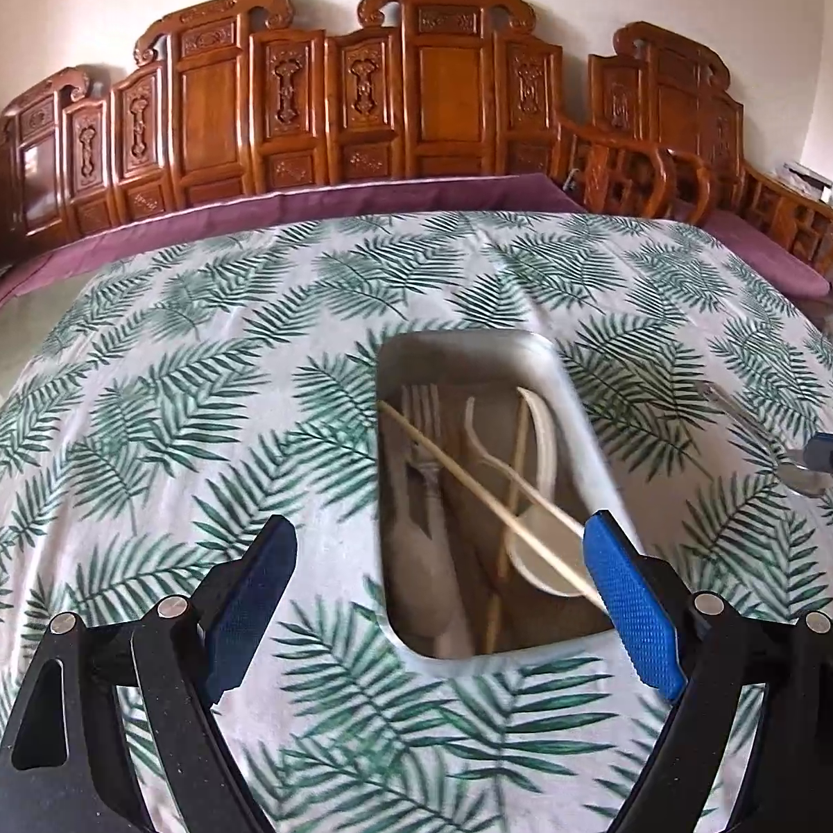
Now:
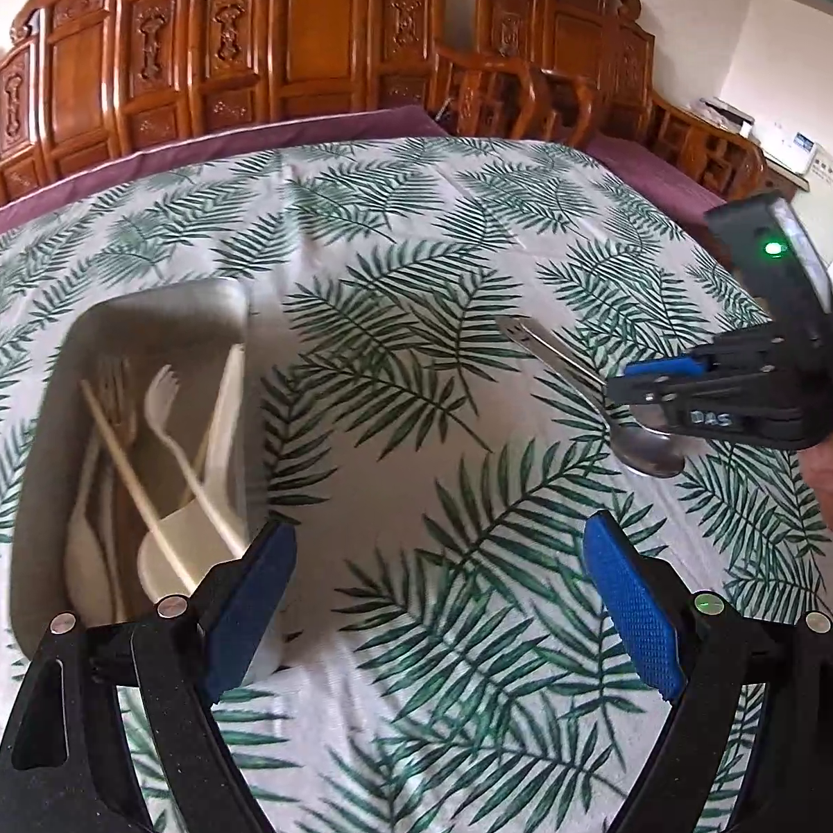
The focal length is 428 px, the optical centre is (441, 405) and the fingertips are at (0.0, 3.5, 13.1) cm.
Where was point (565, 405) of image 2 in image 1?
[748, 448]
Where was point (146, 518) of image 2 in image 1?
[508, 522]
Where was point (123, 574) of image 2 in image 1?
[461, 575]
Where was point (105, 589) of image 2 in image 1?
[453, 588]
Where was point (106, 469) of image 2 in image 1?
[424, 484]
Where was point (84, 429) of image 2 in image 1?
[381, 447]
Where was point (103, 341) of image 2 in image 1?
[401, 369]
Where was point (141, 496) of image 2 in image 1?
[496, 505]
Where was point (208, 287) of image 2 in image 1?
[511, 338]
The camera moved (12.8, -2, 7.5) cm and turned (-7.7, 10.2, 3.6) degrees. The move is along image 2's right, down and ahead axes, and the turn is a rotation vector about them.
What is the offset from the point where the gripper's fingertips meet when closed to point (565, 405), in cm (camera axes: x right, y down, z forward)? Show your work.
Same point in image 1: (748, 448)
Lens distortion: too large to triangulate
Estimated depth ≈ 26.2 cm
Right of the camera ≈ 7.8 cm
Down from the camera ≈ 0.0 cm
Offset = (right, down, depth) - fingertips = (7.8, 0.0, 26.2) - (0.0, 3.5, 13.1) = (7.8, -3.5, 13.1) cm
Between the fingers? no
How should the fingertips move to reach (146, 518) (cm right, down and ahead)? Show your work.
Same point in image 1: (508, 522)
Lens distortion: too large to triangulate
Estimated depth ≈ 15.1 cm
Right of the camera ≈ -13.0 cm
Down from the camera ≈ 5.0 cm
Offset = (right, down, depth) - fingertips = (-13.0, 5.0, 15.1) - (0.0, 3.5, 13.1) = (-13.0, 1.5, 2.0) cm
Between the fingers? no
